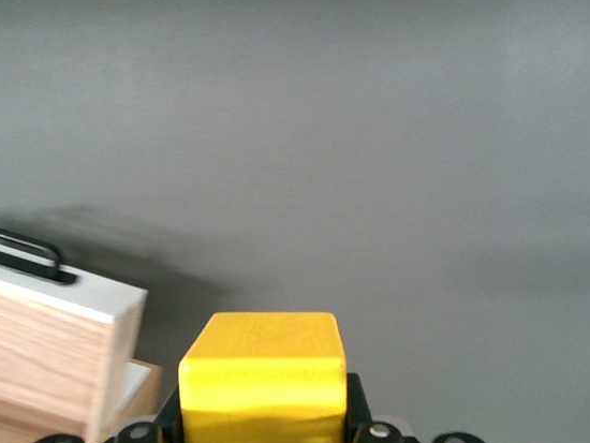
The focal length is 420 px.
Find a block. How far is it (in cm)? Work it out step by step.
Pixel: (263, 374)
Opposite edges: (182, 411), (344, 411)
Apparent span = 344 - 182 = 162 px
True span ~ 4.9 cm
Depth = focal length * true span / apparent span = 420 * 4.9 / 162 = 12.7 cm
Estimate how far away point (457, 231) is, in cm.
52.4
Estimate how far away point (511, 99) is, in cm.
46.9
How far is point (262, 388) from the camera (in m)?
0.123
